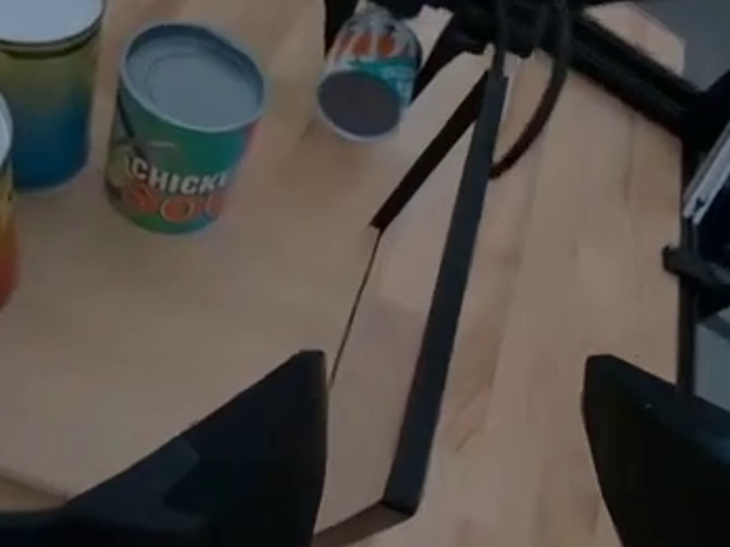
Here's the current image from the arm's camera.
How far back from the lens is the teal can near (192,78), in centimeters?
30.5cm from the camera.
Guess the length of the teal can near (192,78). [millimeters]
About 101mm.
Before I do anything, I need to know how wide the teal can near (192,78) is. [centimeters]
About 6.1cm.
